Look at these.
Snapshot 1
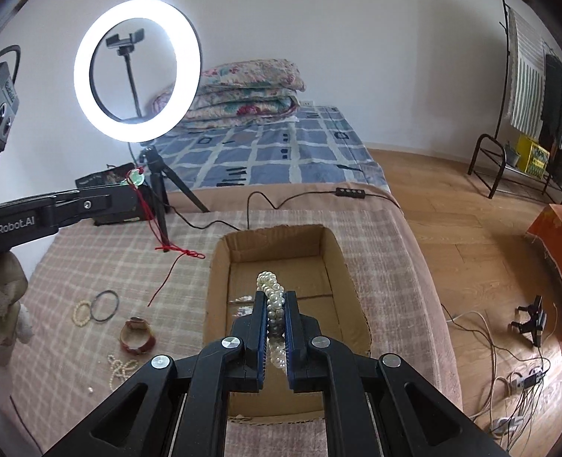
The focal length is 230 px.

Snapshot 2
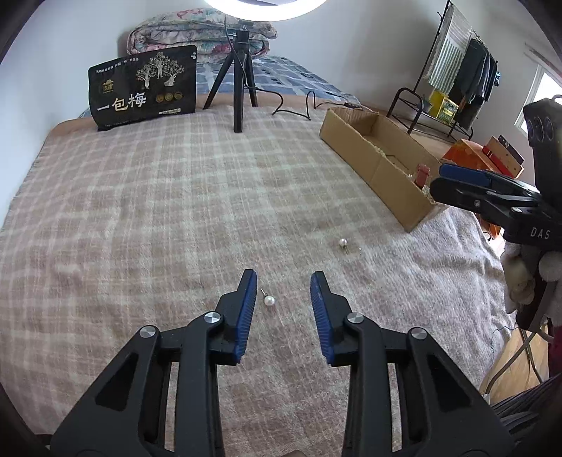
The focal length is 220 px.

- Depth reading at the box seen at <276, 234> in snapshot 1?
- As far as I can tell, the box seen at <276, 234> in snapshot 1 is 35cm from the camera.
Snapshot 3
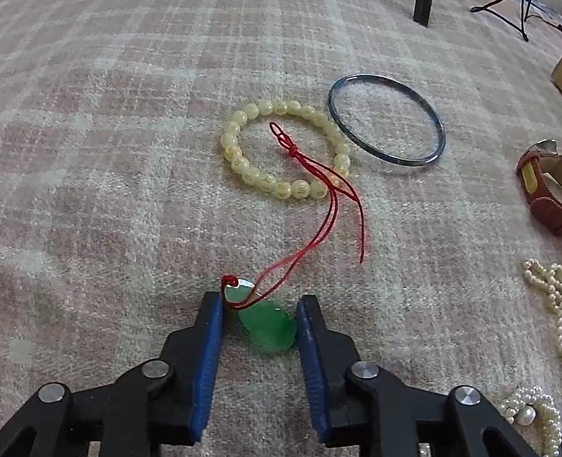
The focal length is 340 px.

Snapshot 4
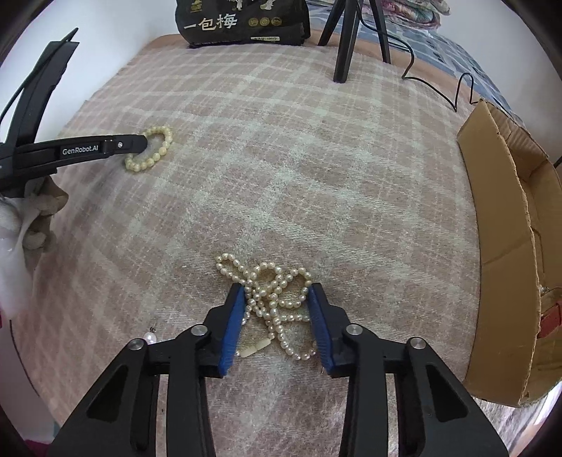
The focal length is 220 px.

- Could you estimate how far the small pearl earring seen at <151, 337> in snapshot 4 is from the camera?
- The small pearl earring seen at <151, 337> in snapshot 4 appears at a camera distance of 11cm.
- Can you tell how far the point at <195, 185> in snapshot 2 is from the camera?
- The point at <195, 185> in snapshot 2 has a depth from the camera of 25cm.
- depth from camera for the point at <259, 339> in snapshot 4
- The distance between the lens and the point at <259, 339> in snapshot 4 is 11cm.
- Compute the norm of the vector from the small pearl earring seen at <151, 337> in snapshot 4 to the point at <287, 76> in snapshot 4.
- The real-world distance between the small pearl earring seen at <151, 337> in snapshot 4 and the point at <287, 76> in snapshot 4 is approximately 28cm.
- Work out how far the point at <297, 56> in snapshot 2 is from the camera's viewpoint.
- The point at <297, 56> in snapshot 2 appears at a camera distance of 131cm.
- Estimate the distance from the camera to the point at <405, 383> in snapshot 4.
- From where the picture was taken, the point at <405, 383> in snapshot 4 is about 5cm away.
